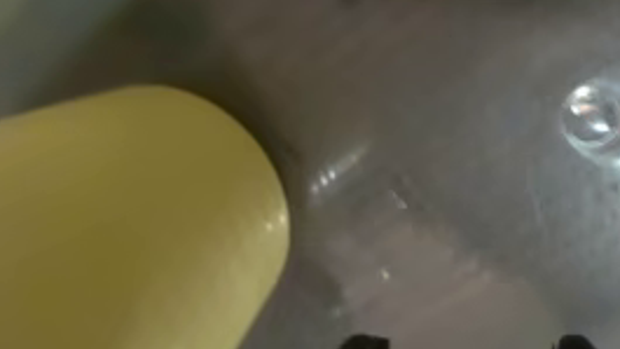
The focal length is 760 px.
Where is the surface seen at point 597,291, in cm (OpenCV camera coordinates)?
(6.3, 2.6, 16.2)

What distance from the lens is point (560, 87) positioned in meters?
0.147

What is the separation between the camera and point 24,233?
0.108m

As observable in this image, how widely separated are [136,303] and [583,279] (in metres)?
0.095

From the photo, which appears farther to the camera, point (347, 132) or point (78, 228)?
point (347, 132)

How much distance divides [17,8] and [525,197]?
12.2cm

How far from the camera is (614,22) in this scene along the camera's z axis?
0.454ft

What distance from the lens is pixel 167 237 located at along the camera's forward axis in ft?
0.423

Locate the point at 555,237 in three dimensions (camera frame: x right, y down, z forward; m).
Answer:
(0.053, 0.014, 0.160)

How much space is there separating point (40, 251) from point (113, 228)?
1.4 cm

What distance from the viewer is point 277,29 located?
16.4 cm

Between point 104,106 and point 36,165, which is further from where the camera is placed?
point 104,106

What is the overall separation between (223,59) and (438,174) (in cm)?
5.3

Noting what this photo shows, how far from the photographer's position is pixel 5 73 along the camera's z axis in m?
0.193

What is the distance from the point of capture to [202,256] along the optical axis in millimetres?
136

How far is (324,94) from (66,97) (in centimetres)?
6.3

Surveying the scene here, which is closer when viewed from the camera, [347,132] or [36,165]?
[36,165]

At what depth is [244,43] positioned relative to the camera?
0.168m

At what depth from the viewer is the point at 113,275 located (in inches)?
4.50

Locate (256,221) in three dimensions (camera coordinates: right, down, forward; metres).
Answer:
(-0.010, 0.009, 0.159)
